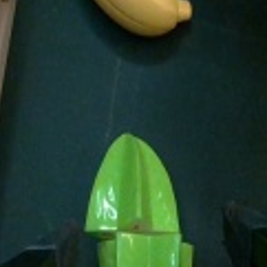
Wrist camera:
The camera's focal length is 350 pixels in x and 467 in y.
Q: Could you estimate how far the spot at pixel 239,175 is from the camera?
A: Around 19cm.
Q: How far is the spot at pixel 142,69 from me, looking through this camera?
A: Looks like 20cm.
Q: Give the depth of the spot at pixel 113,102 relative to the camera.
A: Estimated at 20cm.
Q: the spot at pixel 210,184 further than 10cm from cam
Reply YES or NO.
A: YES
